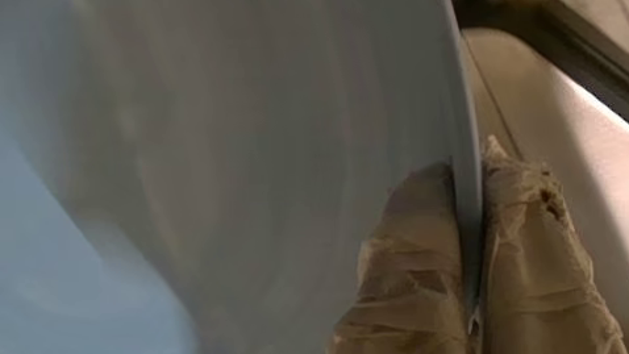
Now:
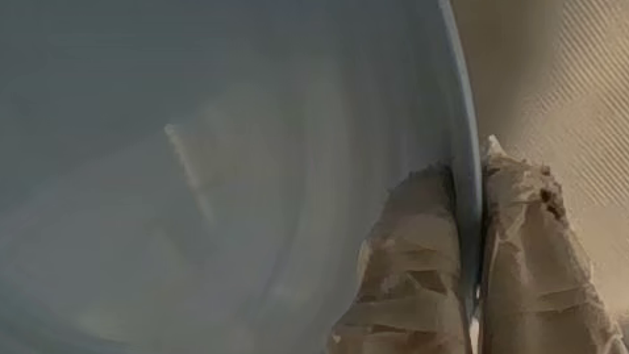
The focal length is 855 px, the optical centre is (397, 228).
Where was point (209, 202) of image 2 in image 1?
out of view
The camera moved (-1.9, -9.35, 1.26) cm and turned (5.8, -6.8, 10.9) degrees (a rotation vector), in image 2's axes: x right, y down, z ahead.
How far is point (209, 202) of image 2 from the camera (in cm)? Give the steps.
Same point in image 1: out of view, so can't triangulate
Depth by eye ≈ 18.4 cm
